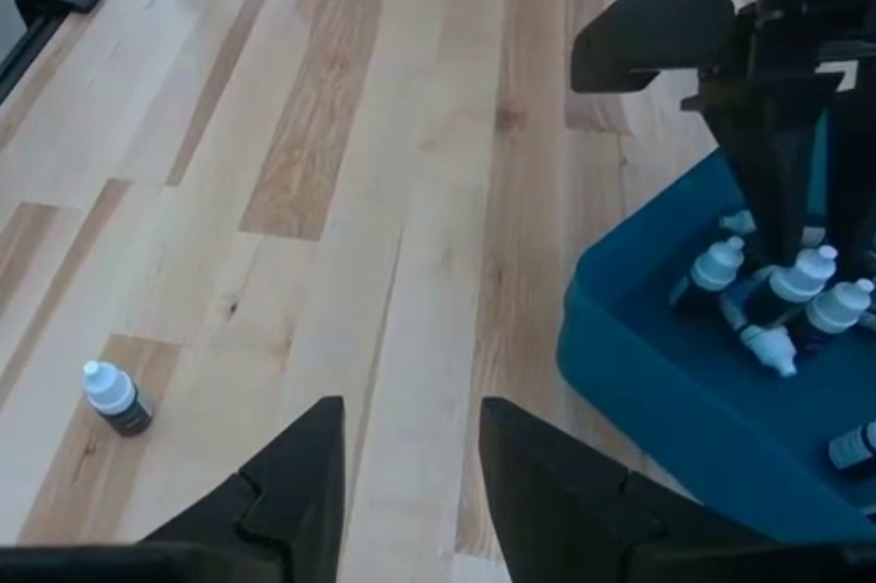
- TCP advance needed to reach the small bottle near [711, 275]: 16.0 cm
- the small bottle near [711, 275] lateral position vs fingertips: right by 15.0 cm
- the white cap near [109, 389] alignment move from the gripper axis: left by 10.9 cm, down by 5.4 cm
